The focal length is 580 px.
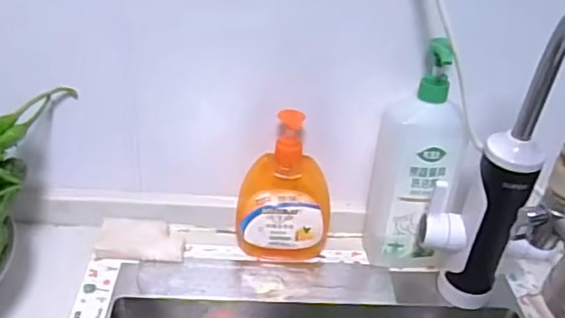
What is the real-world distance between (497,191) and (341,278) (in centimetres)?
22.2

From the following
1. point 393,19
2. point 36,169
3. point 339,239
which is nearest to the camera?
point 393,19

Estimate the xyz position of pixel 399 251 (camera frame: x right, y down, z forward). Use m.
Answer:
(0.137, 0.109, 0.676)

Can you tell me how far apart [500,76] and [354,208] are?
278mm

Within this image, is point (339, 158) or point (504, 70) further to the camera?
point (504, 70)

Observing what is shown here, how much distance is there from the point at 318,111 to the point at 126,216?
0.912 feet

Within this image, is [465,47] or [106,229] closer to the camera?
[106,229]

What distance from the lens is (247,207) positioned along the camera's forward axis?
66.8cm

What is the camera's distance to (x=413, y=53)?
596mm

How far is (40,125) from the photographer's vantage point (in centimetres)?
64.9

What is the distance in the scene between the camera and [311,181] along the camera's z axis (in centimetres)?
65.7

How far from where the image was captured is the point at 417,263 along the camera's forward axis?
69.1 centimetres

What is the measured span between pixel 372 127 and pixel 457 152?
3.80 inches

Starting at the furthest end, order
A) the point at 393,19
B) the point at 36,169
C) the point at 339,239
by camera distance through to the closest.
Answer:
the point at 339,239 > the point at 36,169 > the point at 393,19

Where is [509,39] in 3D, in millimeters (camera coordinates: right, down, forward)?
(302, -158, 766)

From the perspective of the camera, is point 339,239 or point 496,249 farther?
point 339,239

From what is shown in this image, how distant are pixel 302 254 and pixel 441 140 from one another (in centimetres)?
21.4

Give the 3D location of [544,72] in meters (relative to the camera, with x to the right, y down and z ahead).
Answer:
(0.229, -0.076, 0.503)

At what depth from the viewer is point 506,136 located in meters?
0.553

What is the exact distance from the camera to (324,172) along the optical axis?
686 mm

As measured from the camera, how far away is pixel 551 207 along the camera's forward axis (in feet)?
1.296

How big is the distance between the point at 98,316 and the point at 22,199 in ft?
0.623

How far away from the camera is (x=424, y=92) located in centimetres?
60.3
